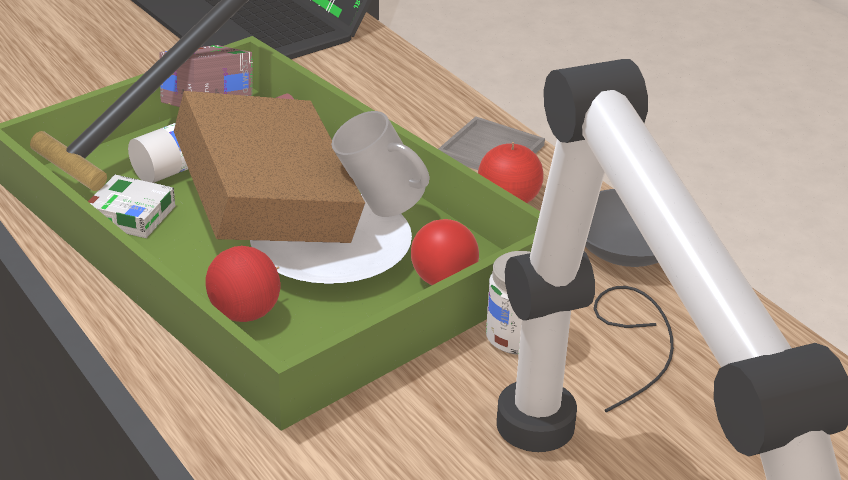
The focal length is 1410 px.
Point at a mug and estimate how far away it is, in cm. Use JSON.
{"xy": [380, 163], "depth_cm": 162.0}
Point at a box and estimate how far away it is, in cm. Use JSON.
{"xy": [134, 204], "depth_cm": 168.1}
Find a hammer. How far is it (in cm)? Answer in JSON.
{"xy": [129, 101], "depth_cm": 174.4}
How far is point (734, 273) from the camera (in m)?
0.969
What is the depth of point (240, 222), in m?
1.572
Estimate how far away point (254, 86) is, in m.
1.974
